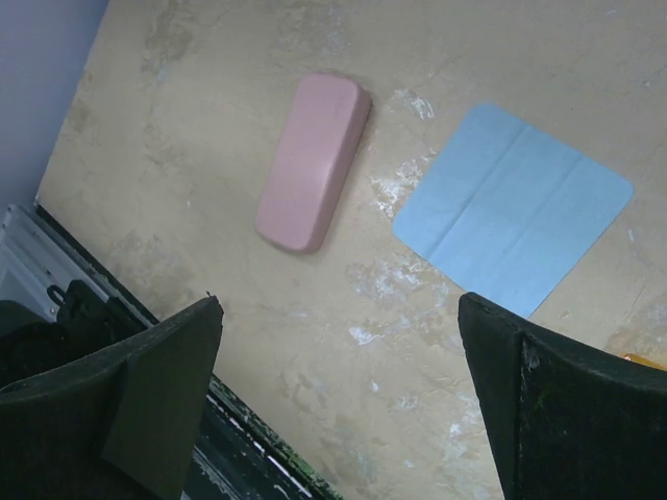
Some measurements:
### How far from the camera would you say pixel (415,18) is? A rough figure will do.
Roughly 37 cm from the viewpoint.

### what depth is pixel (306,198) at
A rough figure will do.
Its depth is about 38 cm.

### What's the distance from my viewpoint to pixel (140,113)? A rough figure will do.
Its depth is about 52 cm.

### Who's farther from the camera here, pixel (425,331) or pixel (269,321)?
Pixel (269,321), by depth.

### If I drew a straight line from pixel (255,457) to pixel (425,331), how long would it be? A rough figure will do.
Around 23 cm, point to point.

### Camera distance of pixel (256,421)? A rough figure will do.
I'd estimate 43 cm.

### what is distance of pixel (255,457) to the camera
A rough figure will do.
Somewhere near 42 cm.

